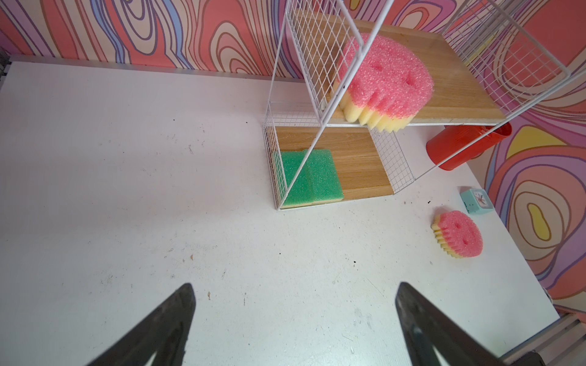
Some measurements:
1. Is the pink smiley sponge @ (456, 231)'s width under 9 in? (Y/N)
Y
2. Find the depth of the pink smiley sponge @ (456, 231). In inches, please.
18.2 in
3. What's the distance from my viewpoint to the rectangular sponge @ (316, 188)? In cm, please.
42.0 cm
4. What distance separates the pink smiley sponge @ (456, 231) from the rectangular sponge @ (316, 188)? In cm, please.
33.8 cm
